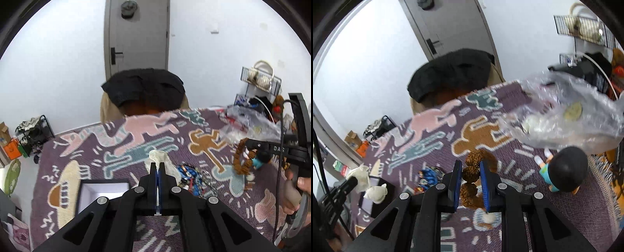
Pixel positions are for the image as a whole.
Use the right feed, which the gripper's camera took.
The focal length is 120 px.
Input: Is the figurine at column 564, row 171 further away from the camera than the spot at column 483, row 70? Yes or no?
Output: No
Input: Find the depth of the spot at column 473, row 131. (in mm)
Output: Around 317 mm
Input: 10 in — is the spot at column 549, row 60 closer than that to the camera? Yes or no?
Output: No
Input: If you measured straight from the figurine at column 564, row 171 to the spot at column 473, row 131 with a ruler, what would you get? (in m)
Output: Around 0.240 m
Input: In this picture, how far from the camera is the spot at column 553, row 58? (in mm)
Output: Around 527 mm
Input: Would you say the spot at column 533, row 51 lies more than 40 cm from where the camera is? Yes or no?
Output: Yes
